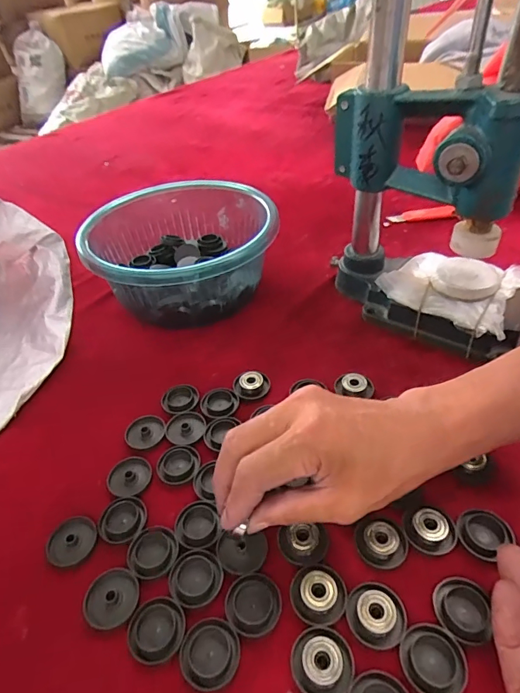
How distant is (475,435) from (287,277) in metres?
0.312

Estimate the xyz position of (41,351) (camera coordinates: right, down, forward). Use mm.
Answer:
(-224, 5, 438)

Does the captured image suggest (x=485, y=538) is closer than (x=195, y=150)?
Yes

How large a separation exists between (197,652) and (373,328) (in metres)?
0.315

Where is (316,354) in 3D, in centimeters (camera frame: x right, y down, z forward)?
(5.4, 0.7, 41.9)

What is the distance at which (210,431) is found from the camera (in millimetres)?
357

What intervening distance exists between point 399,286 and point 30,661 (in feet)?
1.328

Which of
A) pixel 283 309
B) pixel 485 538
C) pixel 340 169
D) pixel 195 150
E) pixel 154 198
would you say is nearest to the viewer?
pixel 485 538

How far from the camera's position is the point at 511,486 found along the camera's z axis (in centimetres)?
32.1

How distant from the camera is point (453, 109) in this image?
0.337 meters

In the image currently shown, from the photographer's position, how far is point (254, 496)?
0.796ft

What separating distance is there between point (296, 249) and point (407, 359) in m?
0.244

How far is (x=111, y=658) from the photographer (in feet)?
0.809

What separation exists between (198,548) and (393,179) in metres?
0.348

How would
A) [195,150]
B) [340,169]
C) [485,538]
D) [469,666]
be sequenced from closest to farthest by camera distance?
[469,666] < [485,538] < [340,169] < [195,150]

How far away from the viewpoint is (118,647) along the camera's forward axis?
25.0cm

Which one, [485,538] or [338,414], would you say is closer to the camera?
[338,414]

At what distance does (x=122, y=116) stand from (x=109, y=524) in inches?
42.38

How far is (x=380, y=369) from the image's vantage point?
401mm

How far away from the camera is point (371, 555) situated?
278 millimetres

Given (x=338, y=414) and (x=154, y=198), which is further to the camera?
(x=154, y=198)

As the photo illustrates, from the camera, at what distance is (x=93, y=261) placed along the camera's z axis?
410 mm

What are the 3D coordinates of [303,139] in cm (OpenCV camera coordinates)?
(8.9, -42.8, 88.3)
